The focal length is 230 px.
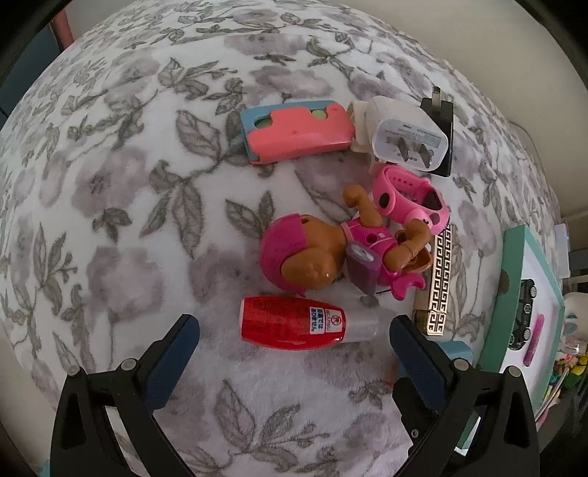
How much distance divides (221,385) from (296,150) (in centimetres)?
14.5

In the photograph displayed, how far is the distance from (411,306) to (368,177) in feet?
0.309

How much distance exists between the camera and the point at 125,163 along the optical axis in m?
0.119

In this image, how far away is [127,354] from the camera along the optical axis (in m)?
0.102

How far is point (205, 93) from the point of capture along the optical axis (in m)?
0.137

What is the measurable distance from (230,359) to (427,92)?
1.057 feet

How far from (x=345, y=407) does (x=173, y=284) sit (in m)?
0.132

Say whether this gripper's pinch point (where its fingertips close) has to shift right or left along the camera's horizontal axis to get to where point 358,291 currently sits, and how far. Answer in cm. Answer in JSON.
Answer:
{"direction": "right", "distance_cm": 4.0}

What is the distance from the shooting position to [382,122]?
3.59 inches

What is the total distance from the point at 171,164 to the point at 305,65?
15.1 cm

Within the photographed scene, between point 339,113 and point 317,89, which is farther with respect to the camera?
point 317,89

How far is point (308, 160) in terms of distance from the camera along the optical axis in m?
0.140

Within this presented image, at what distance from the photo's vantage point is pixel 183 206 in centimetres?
12.2

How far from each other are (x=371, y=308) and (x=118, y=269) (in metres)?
0.161

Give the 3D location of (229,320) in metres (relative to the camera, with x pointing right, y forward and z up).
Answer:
(-0.035, 0.118, -0.038)

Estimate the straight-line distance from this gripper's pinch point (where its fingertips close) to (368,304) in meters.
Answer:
0.047

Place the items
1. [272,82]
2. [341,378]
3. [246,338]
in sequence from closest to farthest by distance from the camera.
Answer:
1. [246,338]
2. [341,378]
3. [272,82]

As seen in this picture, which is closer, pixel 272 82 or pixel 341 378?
pixel 341 378

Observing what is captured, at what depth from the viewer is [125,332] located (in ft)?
0.342

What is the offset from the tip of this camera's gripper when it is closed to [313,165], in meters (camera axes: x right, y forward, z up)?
(0.014, 0.009, 0.092)

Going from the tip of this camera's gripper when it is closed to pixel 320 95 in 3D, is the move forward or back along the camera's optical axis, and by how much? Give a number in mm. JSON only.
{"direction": "forward", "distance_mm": 22}

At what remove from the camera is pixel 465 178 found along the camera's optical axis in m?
0.167

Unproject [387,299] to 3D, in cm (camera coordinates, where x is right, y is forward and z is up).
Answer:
(6.1, 13.5, -3.0)

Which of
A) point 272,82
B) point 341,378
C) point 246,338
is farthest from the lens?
point 272,82

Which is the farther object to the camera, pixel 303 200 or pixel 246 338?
pixel 303 200

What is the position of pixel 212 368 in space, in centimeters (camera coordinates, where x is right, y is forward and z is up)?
(-4.6, 11.1, -6.6)

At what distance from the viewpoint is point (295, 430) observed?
0.367ft
